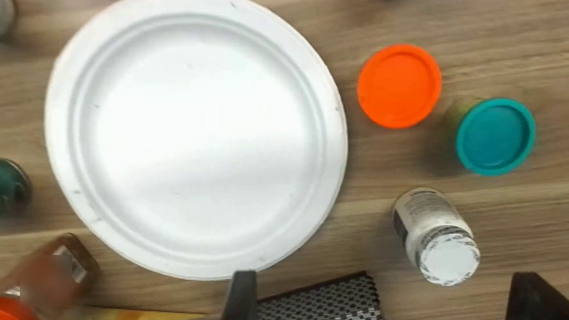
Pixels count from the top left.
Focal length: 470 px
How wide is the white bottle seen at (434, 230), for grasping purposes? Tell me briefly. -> The physical width of the white bottle seen at (434, 230) comes out to 4.4 cm.
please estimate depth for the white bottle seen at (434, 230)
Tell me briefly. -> The z-distance from the camera to the white bottle seen at (434, 230) is 31.2 cm.
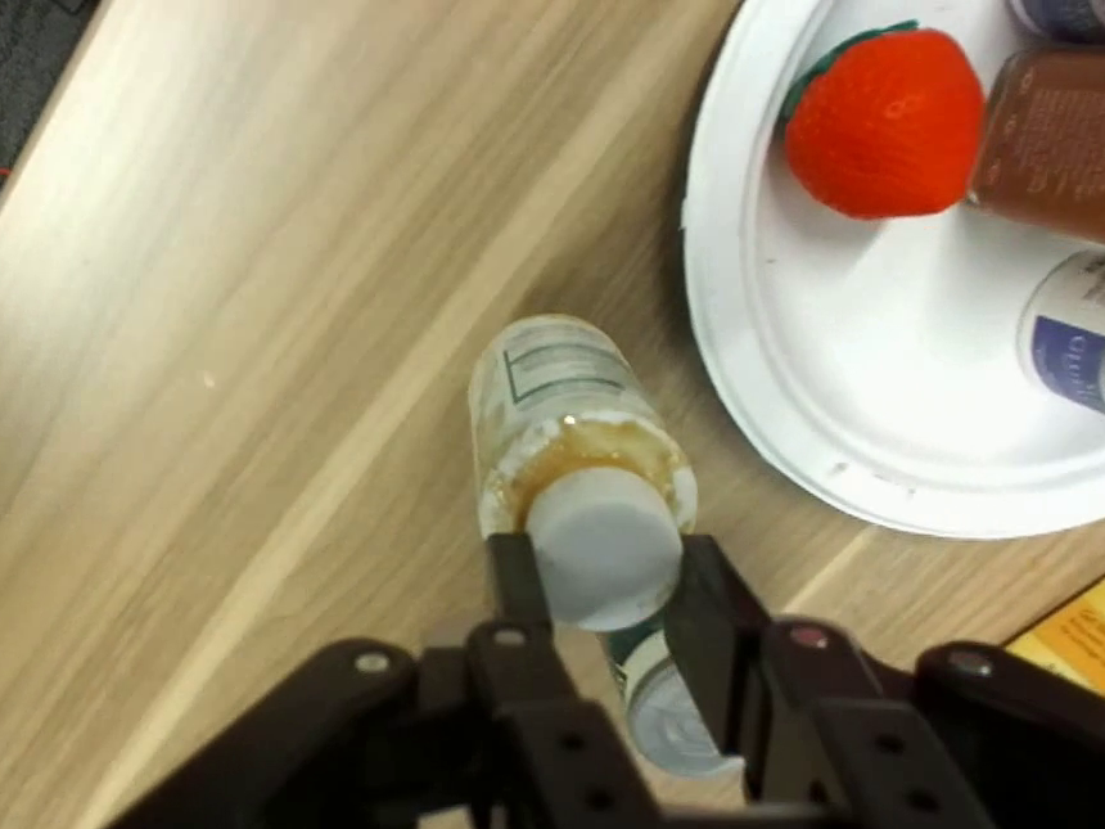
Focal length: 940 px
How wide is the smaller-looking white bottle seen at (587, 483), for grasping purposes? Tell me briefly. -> The physical width of the smaller-looking white bottle seen at (587, 483) comes out to 4.0 cm.
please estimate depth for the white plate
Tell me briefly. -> The z-distance from the camera to the white plate is 28.6 cm.
